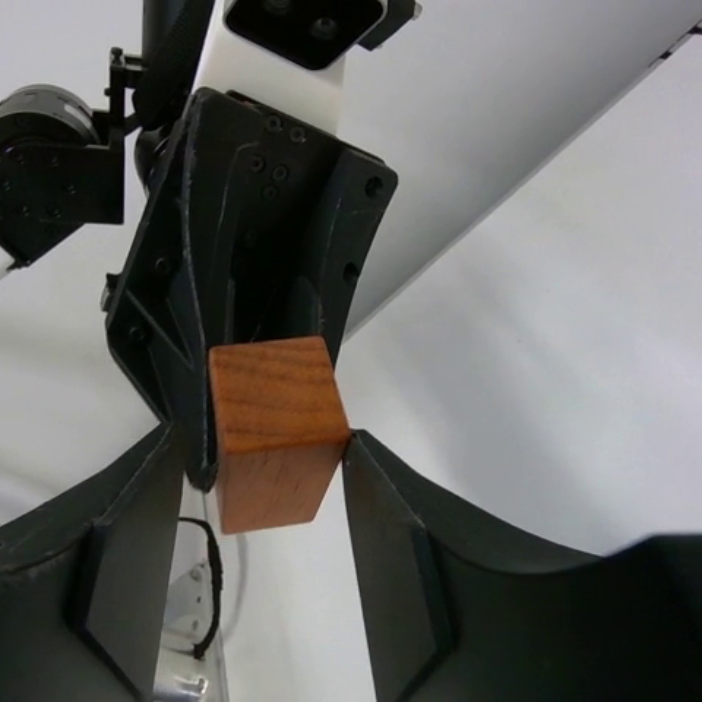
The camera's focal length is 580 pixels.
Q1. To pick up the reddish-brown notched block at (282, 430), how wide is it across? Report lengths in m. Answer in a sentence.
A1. The real width of the reddish-brown notched block at (282, 430) is roughly 0.031 m.

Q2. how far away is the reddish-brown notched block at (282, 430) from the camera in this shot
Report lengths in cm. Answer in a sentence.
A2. The reddish-brown notched block at (282, 430) sits 13.3 cm from the camera.

